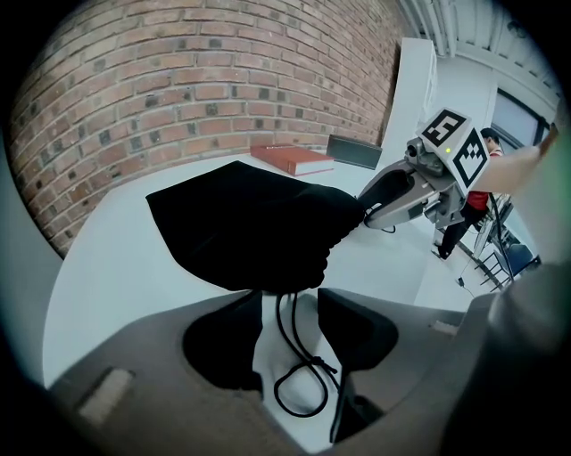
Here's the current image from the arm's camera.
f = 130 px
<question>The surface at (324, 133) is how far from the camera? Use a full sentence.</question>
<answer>The surface at (324, 133) has a depth from the camera of 643 millimeters.</answer>
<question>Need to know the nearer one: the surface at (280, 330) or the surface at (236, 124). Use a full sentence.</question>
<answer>Of the two, the surface at (280, 330) and the surface at (236, 124), the one nearest the camera is the surface at (280, 330).</answer>
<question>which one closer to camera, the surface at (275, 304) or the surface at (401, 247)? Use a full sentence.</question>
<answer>Between the surface at (275, 304) and the surface at (401, 247), the one more in the foreground is the surface at (275, 304).</answer>
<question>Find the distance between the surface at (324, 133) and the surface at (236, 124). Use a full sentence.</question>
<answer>Taking depth into account, the surface at (324, 133) and the surface at (236, 124) are 476 millimeters apart.</answer>
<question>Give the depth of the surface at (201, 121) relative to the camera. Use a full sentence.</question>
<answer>Seen from the camera, the surface at (201, 121) lies at a depth of 328 millimeters.</answer>
